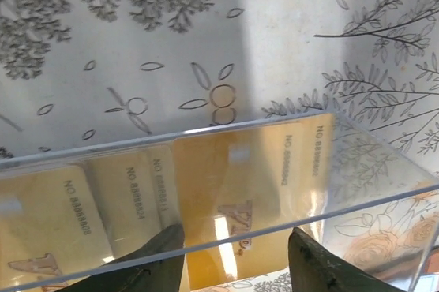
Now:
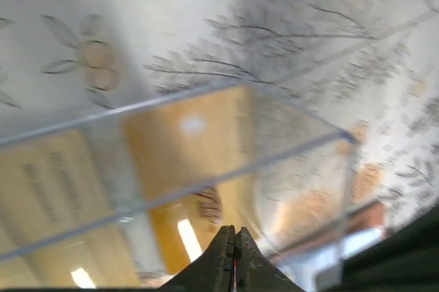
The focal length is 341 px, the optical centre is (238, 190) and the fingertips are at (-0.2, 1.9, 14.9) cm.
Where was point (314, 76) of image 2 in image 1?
[404, 127]
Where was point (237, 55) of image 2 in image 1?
[340, 104]
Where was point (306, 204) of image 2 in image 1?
[371, 241]
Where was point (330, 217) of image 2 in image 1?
[391, 256]
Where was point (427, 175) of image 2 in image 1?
out of view
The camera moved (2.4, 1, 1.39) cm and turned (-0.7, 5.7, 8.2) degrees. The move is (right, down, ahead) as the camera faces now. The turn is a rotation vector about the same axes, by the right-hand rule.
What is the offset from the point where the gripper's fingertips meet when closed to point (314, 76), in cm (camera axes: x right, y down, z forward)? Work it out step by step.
In image 1: (404, 127)
Lens distortion: small
Corrected for the turn = (404, 127) rotated by (0.7, -5.7, -8.2) degrees = (354, 105)
Disparity in x = 354 - 314 = 40 px
Pixels from centre = 354 - 238 = 116 px
Depth = (focal length · move right - pixels from centre · move ahead) / disparity = (341 · 2.4 - 116 · 1.39) / 40 = (818.4 - 161.24) / 40 = 657.16 / 40 = 16.4 cm
Right of the camera = (x - centre x) · depth / focal length = (314 - 238) · 16.4 / 341 = 3.7 cm
Down from the camera = (y - centre y) · depth / focal length = (76 - 190) · 16.4 / 341 = -5.5 cm
Offset = (right, down, depth) - fingertips = (3.7, -5.5, 16.4) - (-0.2, 1.9, 14.9) = (3.9, -7.4, 1.5) cm
Is that point where the fingertips would close? no
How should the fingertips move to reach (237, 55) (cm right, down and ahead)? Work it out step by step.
In image 1: (340, 104)
Lens distortion: small
Corrected for the turn = (340, 104) rotated by (0.7, -5.7, -8.2) degrees = (291, 91)
Disparity in x = 291 - 237 = 54 px
Pixels from centre = 291 - 238 = 53 px
Depth = (focal length · move right - pixels from centre · move ahead) / disparity = (341 · 2.4 - 53 · 1.39) / 54 = (818.4 - 73.67) / 54 = 744.73 / 54 = 13.8 cm
Right of the camera = (x - centre x) · depth / focal length = (237 - 238) · 13.8 / 341 = 0.0 cm
Down from the camera = (y - centre y) · depth / focal length = (55 - 190) · 13.8 / 341 = -5.5 cm
Offset = (right, down, depth) - fingertips = (0.0, -5.5, 13.8) - (-0.2, 1.9, 14.9) = (0.2, -7.4, -1.1) cm
Is that point where the fingertips would close? no
